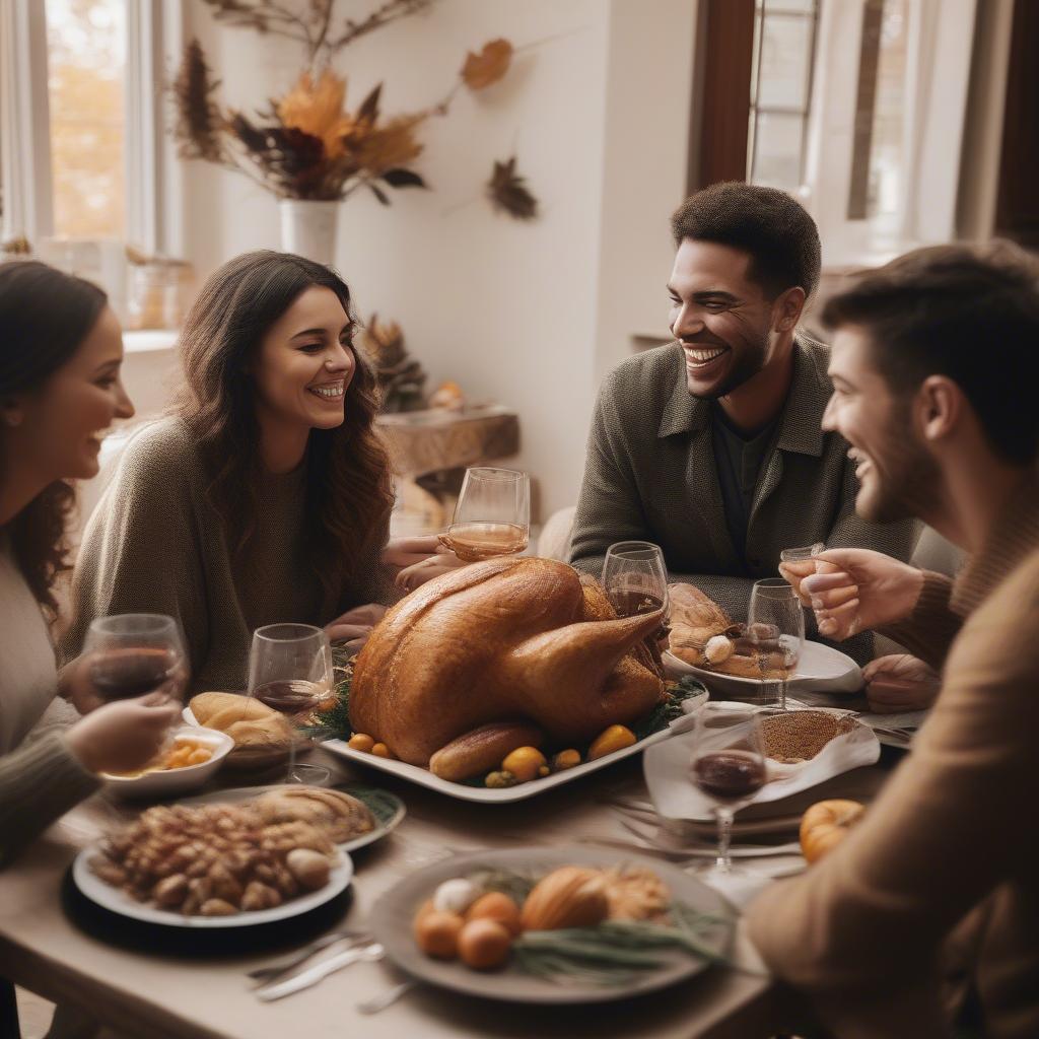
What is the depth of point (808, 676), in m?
1.866
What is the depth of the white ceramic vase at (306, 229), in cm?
430.5
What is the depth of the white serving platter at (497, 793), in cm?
149.9
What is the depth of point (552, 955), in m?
1.151
